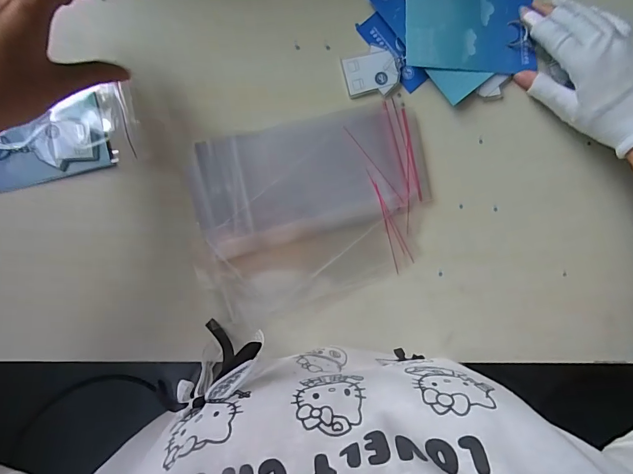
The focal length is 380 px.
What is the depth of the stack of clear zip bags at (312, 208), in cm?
35.3
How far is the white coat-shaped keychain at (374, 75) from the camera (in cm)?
36.2
